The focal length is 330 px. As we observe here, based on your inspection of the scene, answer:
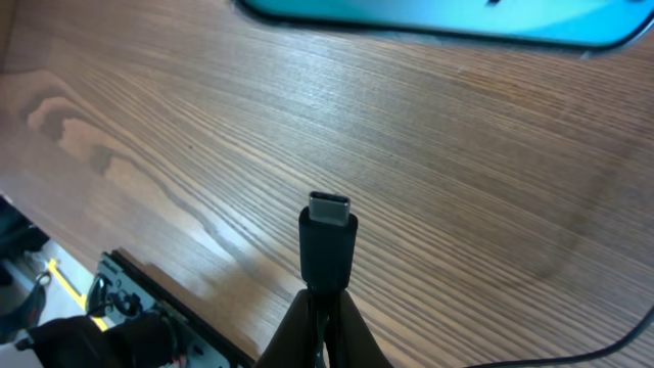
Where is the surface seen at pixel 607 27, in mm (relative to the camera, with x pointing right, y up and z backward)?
(215, 118, -249)

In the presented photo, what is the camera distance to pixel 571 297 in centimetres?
25.6

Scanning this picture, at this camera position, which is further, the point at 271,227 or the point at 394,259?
the point at 271,227

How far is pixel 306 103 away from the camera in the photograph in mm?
348

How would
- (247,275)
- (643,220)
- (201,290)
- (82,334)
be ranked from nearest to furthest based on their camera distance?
(643,220)
(82,334)
(247,275)
(201,290)

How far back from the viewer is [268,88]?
0.367 m

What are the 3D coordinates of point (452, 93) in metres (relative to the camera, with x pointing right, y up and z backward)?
(0.114, 0.079, -0.292)

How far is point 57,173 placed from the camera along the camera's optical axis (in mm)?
520

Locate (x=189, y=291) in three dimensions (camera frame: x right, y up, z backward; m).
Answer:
(-0.167, -0.135, -0.411)

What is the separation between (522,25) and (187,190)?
0.389 m

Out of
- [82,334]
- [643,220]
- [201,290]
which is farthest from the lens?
[201,290]

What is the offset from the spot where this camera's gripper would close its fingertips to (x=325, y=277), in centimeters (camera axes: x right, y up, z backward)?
(0.1, 1.0, 0.9)

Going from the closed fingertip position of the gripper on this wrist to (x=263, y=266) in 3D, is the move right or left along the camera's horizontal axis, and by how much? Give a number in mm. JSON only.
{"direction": "left", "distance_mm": 67}

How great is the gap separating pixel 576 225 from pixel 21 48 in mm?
819

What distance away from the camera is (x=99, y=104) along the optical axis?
48.1 cm

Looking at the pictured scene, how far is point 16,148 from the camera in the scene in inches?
22.35

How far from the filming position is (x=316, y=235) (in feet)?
0.263

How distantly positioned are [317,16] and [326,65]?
5.4cm

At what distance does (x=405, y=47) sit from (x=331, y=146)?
0.116 meters

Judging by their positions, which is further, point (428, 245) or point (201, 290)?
point (201, 290)

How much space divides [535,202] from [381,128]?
0.144 m

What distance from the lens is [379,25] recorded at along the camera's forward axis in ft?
1.044

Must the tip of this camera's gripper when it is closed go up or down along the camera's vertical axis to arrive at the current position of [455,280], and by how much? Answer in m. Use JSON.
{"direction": "down", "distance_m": 0.051}

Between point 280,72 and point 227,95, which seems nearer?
point 280,72

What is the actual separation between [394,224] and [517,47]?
18.2cm

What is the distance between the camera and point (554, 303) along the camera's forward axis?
26.1 centimetres

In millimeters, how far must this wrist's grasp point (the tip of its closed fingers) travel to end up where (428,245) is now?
226
